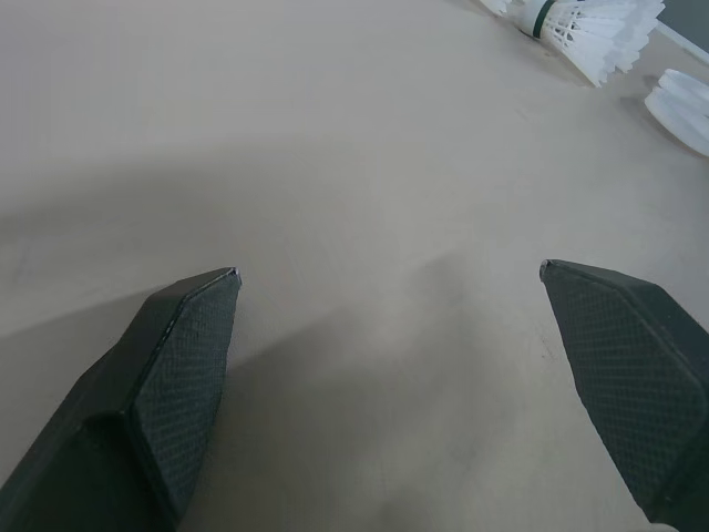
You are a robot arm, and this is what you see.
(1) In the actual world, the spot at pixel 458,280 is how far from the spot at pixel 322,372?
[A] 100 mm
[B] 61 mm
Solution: B
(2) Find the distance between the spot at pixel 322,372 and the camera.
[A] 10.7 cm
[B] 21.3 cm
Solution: A
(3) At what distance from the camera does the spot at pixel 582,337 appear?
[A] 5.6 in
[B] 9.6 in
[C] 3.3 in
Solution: C
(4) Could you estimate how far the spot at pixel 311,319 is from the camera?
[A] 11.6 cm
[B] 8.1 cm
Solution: A
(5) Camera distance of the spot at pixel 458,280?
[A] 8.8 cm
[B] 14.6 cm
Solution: B
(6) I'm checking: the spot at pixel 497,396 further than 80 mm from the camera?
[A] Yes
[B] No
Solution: A
